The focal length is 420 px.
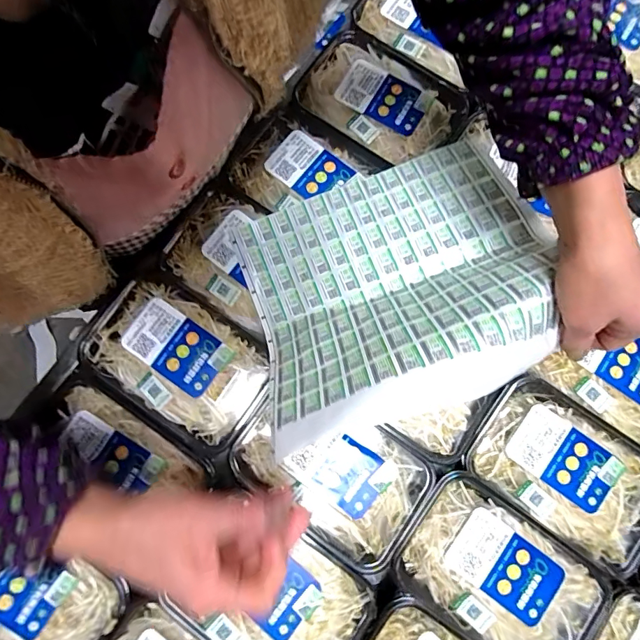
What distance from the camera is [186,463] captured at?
0.407m

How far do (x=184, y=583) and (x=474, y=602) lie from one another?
0.277 m

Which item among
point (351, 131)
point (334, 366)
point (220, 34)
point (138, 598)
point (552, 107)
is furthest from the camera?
point (351, 131)

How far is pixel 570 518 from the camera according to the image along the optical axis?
0.397 m

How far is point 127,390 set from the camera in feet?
1.372

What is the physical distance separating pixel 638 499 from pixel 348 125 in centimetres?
48.2

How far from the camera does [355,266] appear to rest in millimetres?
411

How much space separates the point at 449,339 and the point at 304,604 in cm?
27.4

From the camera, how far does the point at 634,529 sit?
400 millimetres

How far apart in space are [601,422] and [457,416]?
13.5 centimetres

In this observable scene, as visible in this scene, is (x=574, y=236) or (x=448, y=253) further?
(x=448, y=253)

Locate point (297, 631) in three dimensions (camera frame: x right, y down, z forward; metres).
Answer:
(-0.019, 0.276, 0.371)

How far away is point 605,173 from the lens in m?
0.263

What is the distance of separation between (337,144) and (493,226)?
0.196 m

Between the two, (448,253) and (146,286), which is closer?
(448,253)

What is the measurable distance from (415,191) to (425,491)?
0.961ft

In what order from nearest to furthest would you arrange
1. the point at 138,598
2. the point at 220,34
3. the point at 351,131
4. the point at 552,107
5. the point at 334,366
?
1. the point at 220,34
2. the point at 552,107
3. the point at 334,366
4. the point at 138,598
5. the point at 351,131

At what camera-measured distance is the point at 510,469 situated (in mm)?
408

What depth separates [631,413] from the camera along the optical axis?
417mm

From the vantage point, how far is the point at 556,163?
0.271 meters

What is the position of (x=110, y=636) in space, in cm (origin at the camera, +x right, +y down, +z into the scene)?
(-19.0, 28.6, 37.9)

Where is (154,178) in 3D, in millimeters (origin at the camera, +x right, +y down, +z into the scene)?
(-101, -86, 255)

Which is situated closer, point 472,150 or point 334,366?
point 334,366
